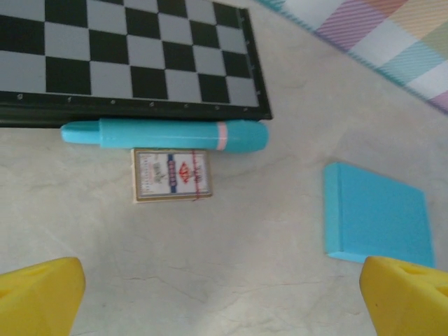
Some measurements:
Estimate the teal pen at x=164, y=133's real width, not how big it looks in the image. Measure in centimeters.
about 3.0cm
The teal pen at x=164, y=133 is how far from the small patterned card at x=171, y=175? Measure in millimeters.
about 47mm
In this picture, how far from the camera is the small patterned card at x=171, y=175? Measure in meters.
about 0.308m
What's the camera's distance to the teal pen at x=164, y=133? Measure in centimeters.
about 30.4cm
